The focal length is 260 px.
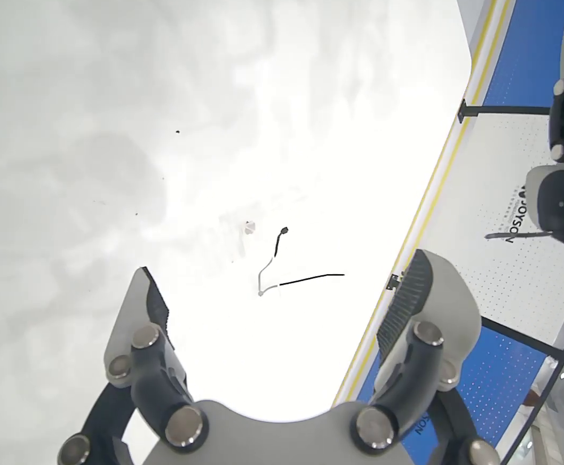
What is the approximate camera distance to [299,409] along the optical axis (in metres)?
0.421

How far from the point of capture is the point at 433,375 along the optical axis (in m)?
0.067

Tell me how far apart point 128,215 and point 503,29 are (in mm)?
2300

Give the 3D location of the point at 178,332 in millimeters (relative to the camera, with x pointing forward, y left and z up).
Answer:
(223, 90, -88)

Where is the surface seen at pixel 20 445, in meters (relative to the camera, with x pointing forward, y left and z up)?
(0.161, 0.182, -0.146)

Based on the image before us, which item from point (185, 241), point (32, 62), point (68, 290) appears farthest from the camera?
point (185, 241)

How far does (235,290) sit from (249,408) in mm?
186

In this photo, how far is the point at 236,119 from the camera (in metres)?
0.197

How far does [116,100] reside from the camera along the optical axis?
147mm

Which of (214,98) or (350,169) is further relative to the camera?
(350,169)

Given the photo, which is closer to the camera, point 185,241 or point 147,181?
point 147,181

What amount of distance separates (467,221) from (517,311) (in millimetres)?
570

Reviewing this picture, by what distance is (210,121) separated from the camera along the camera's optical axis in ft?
0.608

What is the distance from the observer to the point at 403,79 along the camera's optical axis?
0.314 metres

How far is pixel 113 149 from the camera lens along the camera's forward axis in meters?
0.154

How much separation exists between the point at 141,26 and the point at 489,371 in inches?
82.82

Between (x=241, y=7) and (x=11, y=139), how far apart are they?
0.156 m

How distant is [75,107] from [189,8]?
0.291ft

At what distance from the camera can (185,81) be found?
0.166 m

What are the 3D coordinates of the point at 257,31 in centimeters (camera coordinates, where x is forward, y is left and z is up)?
(18.4, 1.8, 14.3)

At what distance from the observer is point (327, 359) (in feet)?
1.415

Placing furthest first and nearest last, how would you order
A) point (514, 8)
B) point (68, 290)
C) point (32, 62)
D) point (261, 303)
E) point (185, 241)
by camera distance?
1. point (514, 8)
2. point (261, 303)
3. point (185, 241)
4. point (68, 290)
5. point (32, 62)

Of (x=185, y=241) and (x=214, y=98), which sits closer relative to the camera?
(x=214, y=98)
